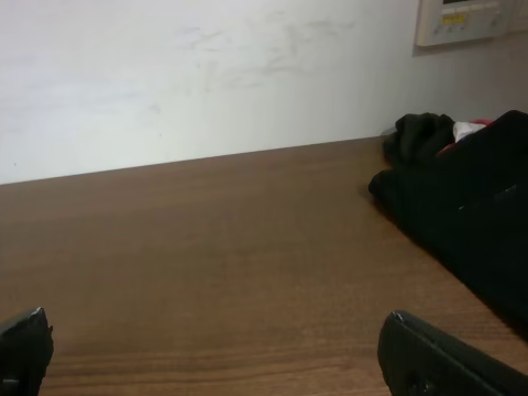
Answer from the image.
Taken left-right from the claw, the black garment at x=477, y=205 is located 272 millimeters right.
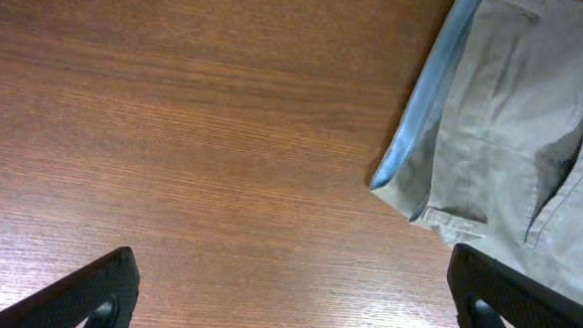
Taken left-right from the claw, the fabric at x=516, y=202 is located 190 millimeters right.
